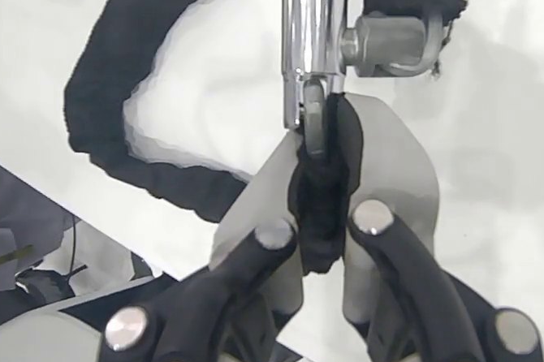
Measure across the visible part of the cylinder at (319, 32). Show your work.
Real span ≈ 1.7 cm
Edge pixels: (282, 32), (342, 33)
Span in pixels = √((342 − 282)² + (33 − 32)²) = 60 px
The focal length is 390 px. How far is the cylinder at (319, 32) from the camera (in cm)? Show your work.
Distance = focal length × real span / span in pixels = 390 × 1.7 / 60 = 11.1 cm
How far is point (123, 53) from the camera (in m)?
0.203
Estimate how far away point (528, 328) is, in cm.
6.8
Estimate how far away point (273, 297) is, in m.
0.080
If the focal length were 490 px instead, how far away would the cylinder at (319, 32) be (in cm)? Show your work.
Distance = focal length × real span / span in pixels = 490 × 1.7 / 60 = 13.9 cm
